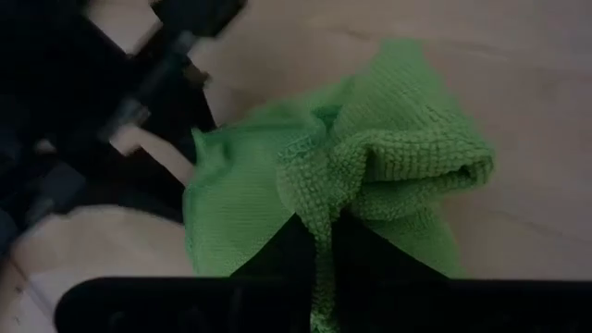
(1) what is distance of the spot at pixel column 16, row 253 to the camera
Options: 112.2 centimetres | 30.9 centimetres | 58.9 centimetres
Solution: 30.9 centimetres
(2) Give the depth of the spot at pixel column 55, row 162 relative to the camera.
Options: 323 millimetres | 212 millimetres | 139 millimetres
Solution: 139 millimetres
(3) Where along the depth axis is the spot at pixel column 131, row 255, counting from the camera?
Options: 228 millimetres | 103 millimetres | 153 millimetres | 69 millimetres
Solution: 228 millimetres
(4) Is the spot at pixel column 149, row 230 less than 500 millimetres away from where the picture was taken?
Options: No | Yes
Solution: Yes
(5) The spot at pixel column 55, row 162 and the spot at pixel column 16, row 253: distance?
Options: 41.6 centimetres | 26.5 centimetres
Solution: 26.5 centimetres
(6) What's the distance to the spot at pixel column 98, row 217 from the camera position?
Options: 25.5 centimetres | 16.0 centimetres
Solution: 25.5 centimetres
